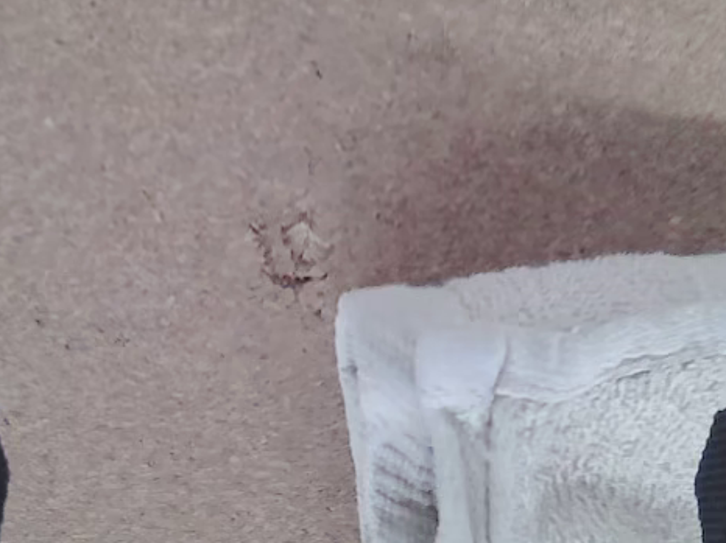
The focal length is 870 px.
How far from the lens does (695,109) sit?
0.518ft

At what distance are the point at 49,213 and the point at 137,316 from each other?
2.5 centimetres

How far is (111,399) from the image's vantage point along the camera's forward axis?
15.4 centimetres

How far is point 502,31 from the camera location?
150 mm

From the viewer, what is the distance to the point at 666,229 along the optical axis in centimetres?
16.2

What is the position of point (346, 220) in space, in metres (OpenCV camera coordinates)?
(-0.003, -0.009, 0.153)

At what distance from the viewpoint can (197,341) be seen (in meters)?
0.15

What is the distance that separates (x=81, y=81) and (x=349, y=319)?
0.06 m

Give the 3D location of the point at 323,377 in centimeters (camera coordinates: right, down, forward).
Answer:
(-0.7, 2.0, 15.9)

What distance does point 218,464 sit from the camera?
159mm

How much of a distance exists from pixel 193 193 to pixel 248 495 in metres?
0.06

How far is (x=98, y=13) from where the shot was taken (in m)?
0.14

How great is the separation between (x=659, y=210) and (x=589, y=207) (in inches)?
0.62

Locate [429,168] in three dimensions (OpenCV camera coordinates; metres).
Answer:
(0.012, -0.018, 0.153)

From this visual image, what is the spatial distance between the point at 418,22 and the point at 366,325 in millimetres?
55

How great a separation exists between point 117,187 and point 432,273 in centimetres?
5.9

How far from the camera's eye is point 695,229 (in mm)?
163

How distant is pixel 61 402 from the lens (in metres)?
0.15
